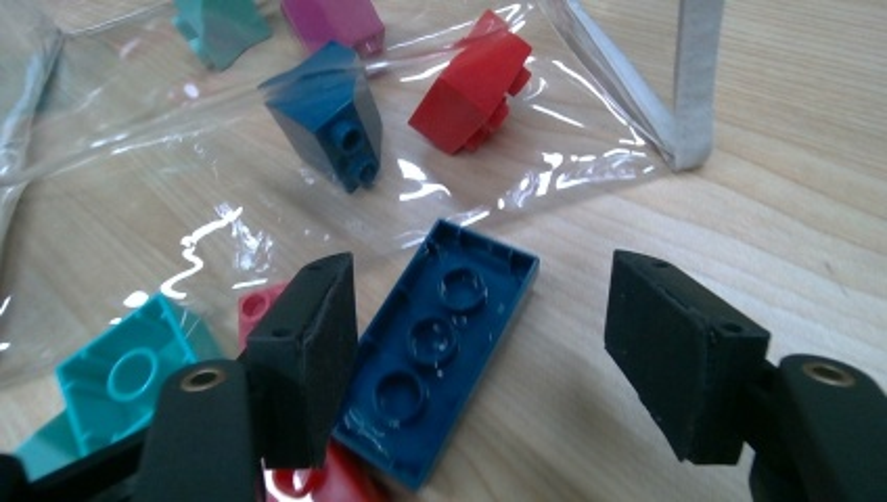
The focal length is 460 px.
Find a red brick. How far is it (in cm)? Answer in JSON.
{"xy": [471, 95], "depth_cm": 13.0}
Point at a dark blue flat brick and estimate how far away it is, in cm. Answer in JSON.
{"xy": [444, 346], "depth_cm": 11.8}
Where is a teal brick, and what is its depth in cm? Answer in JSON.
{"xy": [120, 377], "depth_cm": 11.6}
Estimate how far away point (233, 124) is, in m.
0.187
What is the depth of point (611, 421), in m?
0.111
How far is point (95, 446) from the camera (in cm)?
10.5
